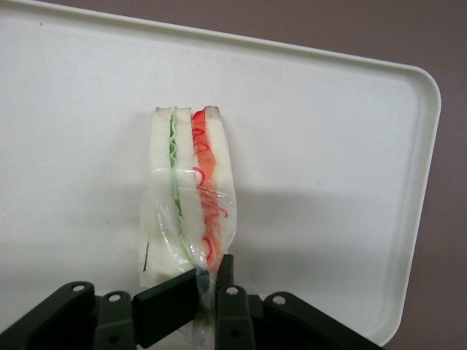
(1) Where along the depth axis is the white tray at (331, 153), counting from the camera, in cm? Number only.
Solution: 24.8
